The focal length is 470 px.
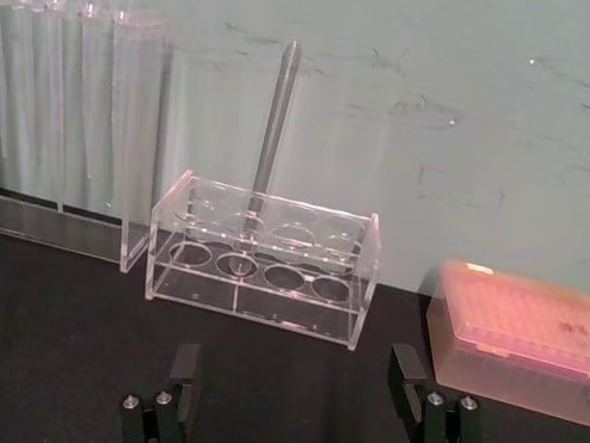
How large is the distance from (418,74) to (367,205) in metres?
0.109

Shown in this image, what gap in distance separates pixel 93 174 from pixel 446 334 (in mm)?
315

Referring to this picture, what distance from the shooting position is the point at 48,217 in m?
0.392

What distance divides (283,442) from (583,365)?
192mm

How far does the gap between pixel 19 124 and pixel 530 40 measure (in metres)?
0.404

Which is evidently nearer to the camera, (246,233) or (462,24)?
(462,24)

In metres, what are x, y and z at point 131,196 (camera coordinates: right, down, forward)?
(-0.126, -0.019, 0.357)

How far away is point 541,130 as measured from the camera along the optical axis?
341 mm

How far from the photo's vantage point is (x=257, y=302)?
0.347 metres

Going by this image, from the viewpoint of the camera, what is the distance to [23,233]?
36.6 cm

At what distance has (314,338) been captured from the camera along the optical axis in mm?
337

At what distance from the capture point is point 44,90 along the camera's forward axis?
37.2cm

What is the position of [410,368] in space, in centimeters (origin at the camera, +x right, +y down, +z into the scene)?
(3.7, 4.7, 15.3)

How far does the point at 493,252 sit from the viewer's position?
1.282 ft

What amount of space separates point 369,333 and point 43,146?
12.49 inches

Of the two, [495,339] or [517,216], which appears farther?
[517,216]

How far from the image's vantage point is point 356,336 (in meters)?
0.330

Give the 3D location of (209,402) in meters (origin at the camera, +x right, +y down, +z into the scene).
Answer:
(-0.049, 0.104, 0.270)

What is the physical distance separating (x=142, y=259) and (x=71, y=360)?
4.53 inches

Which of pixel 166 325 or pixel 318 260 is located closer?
pixel 166 325

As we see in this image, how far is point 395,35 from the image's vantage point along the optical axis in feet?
1.066
